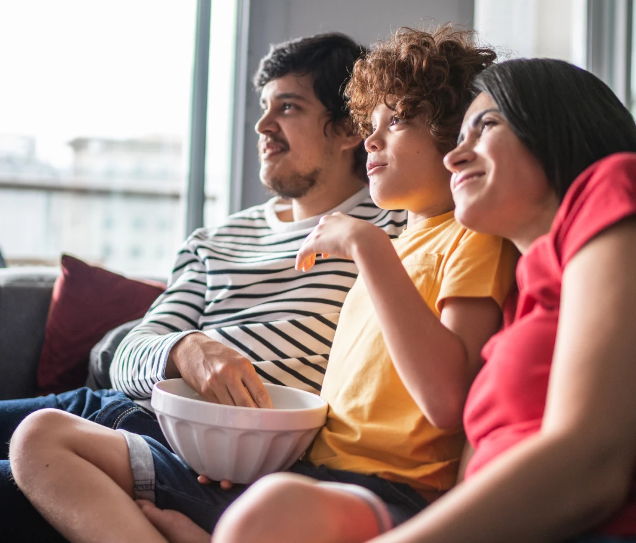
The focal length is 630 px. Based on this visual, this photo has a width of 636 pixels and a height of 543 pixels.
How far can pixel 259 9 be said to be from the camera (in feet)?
7.19

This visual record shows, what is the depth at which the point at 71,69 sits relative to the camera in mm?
2523

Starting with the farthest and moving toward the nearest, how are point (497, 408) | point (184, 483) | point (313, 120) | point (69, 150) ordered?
point (69, 150)
point (313, 120)
point (184, 483)
point (497, 408)

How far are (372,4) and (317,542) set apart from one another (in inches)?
73.1

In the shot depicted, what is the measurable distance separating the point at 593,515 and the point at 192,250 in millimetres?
1157

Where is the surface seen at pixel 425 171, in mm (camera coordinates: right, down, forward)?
(179, -166, 1049)

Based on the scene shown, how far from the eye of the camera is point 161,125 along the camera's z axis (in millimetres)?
2588

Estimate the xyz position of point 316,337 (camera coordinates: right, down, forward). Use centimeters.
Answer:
(0, 13, 123)

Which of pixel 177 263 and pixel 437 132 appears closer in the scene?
pixel 437 132

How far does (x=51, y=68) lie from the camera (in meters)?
2.52

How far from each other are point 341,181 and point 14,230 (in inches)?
68.4

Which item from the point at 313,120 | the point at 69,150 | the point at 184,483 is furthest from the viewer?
the point at 69,150

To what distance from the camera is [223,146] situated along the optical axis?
7.98 ft

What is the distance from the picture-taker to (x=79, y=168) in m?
2.62

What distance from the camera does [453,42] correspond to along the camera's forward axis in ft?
3.67

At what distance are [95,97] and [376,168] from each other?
186cm

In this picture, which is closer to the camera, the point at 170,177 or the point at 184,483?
the point at 184,483

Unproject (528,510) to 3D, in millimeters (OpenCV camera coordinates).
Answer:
(190, 215, 569)

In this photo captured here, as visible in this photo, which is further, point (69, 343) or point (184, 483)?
point (69, 343)

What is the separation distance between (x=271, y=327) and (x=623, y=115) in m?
0.72

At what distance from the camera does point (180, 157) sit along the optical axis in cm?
262

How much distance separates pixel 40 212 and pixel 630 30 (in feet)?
7.99

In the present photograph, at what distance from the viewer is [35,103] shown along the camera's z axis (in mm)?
2539
